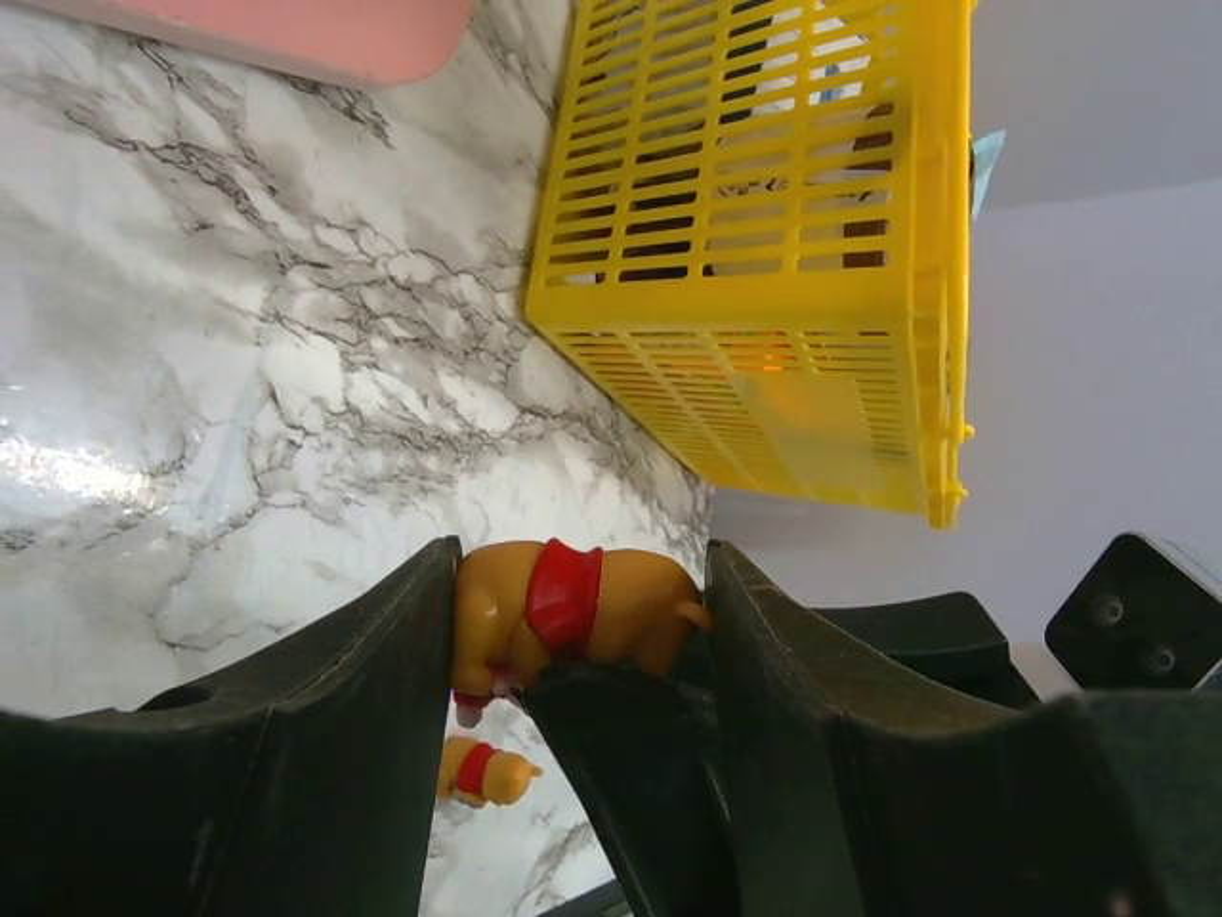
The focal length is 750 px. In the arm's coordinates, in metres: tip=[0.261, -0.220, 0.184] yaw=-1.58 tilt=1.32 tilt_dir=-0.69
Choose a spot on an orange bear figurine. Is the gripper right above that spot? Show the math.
Orange bear figurine: at (501, 612)
Going straight down, the gripper lands at: (584, 561)
Error right in the picture: about -0.019 m
Error up in the picture: about -0.006 m
Picture right, in the arm's axes = (cos(yaw), sin(yaw)) = (cos(-1.58), sin(-1.58)) = (-0.009, -1.000)
Picture up, in the arm's axes = (-sin(yaw), cos(yaw)) = (1.000, -0.009)
Move = error right * picture right + error up * picture up = -0.019 * (-0.009, -1.000) + (-0.006) * (1.000, -0.009) = (-0.006, 0.019) m
Goal = tip + move = (0.261, -0.220) + (-0.006, 0.019) = (0.255, -0.201) m
Length of the move = sqrt((-0.006)^2 + 0.019^2) = 0.01992 m
Lined up (within 0.02 m)? 0.01992 < 0.02, so yes
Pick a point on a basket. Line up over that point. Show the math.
Basket: at (764, 287)
Going straight down, the gripper lands at: (584, 561)
Error right in the picture: about 0.230 m
Error up in the picture: about 0.102 m
Picture right, in the arm's axes = (cos(yaw), sin(yaw)) = (cos(-1.58), sin(-1.58)) = (-0.009, -1.000)
Picture up, in the arm's axes = (-sin(yaw), cos(yaw)) = (1.000, -0.009)
Move = error right * picture right + error up * picture up = 0.230 * (-0.009, -1.000) + 0.102 * (1.000, -0.009) = (0.100, -0.231) m
Goal = tip + move = (0.261, -0.220) + (0.100, -0.231) = (0.361, -0.451) m
Length of the move = sqrt(0.100^2 + (-0.231)^2) = 0.252 m
Lined up already (within 0.02 m)? 0.252 >= 0.02, so no
